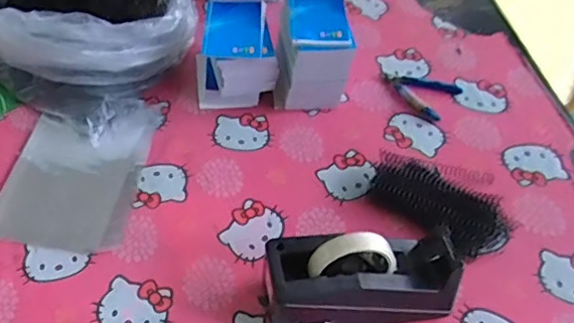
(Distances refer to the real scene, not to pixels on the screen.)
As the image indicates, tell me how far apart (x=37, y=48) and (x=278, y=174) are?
1.223 ft

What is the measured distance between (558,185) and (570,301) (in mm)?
181

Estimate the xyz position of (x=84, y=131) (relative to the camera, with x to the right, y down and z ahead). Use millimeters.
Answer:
(-297, -45, 812)

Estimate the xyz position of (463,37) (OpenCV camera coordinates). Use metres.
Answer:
(0.300, -0.211, 1.009)

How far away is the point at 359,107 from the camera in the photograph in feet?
2.901

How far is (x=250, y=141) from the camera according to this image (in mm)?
815

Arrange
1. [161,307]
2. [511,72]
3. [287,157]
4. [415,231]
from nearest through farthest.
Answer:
[161,307], [415,231], [287,157], [511,72]

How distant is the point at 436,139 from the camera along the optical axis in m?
0.846

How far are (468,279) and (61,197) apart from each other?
517 mm

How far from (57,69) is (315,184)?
1.299ft

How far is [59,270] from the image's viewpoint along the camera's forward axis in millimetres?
655

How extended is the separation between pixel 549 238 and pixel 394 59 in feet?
1.235

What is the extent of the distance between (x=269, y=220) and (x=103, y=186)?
0.228m

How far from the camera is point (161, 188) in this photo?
74.7 centimetres

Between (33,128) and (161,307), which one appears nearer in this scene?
(161,307)

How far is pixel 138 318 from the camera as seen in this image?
0.623 meters

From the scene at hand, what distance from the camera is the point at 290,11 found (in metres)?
0.846

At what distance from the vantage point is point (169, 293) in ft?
2.117

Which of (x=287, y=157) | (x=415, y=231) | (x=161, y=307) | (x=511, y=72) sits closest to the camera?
(x=161, y=307)

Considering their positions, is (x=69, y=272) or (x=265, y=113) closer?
(x=69, y=272)

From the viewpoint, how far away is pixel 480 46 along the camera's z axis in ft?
3.211

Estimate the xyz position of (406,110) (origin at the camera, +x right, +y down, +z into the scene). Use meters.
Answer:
(0.179, -0.077, 0.881)
